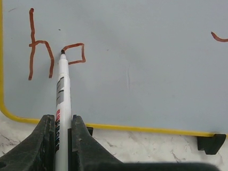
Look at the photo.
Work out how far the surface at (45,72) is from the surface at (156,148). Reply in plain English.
The Euclidean distance from the surface at (45,72) to the surface at (156,148) measures 6.7 inches.
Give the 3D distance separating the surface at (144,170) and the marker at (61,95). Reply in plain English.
Measured in 3D, the distance from the surface at (144,170) to the marker at (61,95) is 4.9 inches.
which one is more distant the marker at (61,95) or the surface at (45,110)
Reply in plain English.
Of the marker at (61,95) and the surface at (45,110), the more remote from the camera is the surface at (45,110).
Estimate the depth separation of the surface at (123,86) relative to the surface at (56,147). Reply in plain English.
The front-to-back separation from the surface at (56,147) back to the surface at (123,86) is 4.4 inches.
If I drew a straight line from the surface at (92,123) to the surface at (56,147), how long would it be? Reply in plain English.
The real-world distance between the surface at (92,123) and the surface at (56,147) is approximately 5.2 inches.
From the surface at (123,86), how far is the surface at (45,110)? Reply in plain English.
The surface at (123,86) and the surface at (45,110) are 3.2 inches apart.
